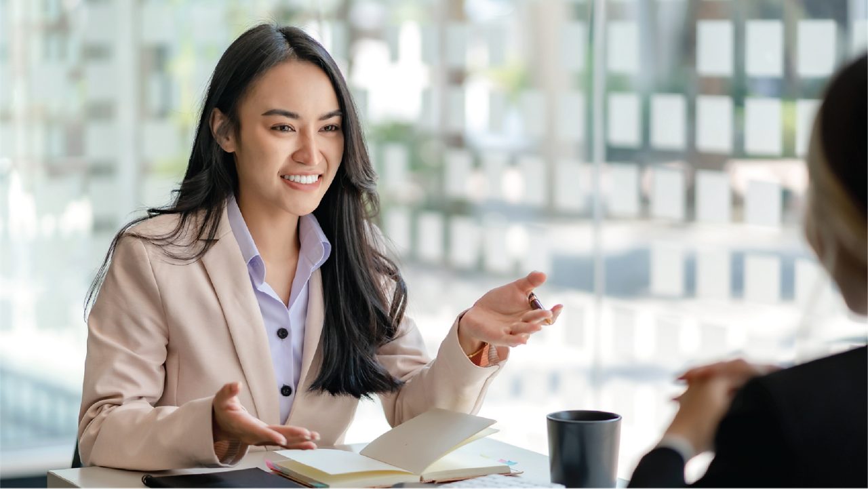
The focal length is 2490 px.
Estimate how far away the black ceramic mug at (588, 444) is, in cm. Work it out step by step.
Edges: (584, 409), (584, 487)
Actual size: about 9.8 cm
Size in pixels = 487 - 409 = 78 px
Distance from the camera = focal length * actual size / size in pixels = 2490 * 9.8 / 78 = 312.8 cm
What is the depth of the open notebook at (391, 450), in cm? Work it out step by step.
Edges: (275, 451), (490, 433)
Actual size: about 27.7 cm
Size in pixels = sqrt((490 - 275)^2 + (451 - 433)^2) = 216 px
Distance from the camera = focal length * actual size / size in pixels = 2490 * 27.7 / 216 = 319.3 cm
